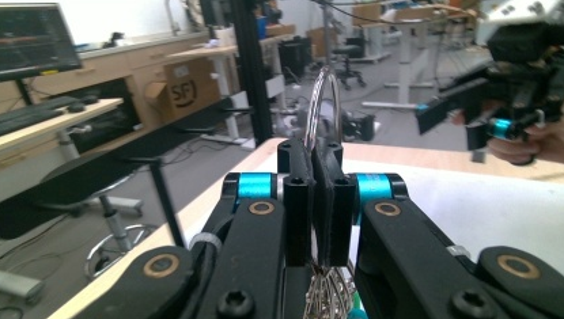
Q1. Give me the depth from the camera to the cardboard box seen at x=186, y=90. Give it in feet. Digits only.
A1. 8.0

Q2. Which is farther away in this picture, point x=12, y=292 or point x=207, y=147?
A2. point x=207, y=147

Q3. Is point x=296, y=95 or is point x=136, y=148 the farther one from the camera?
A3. point x=296, y=95

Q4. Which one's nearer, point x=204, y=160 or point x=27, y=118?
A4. point x=27, y=118

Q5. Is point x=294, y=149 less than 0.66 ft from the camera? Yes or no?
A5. yes

